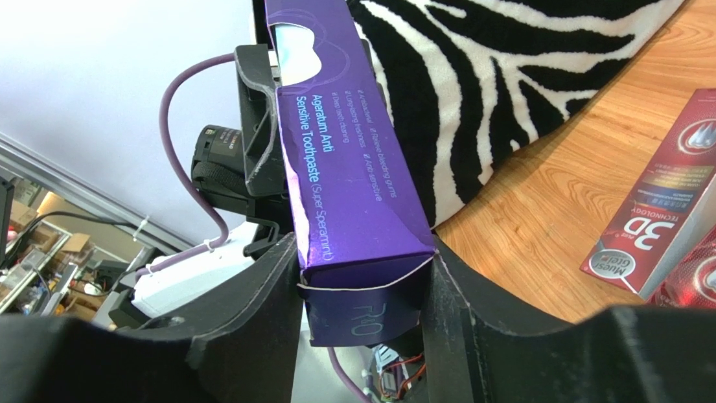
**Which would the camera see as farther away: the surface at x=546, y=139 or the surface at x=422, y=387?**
surface at x=546, y=139

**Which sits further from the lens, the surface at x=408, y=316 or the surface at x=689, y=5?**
surface at x=689, y=5

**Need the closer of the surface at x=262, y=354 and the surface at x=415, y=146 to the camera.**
surface at x=262, y=354

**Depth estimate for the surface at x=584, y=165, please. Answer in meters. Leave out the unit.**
0.470

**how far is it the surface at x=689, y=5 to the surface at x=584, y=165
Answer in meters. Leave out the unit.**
0.229

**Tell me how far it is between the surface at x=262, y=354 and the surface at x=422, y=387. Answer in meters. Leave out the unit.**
0.421

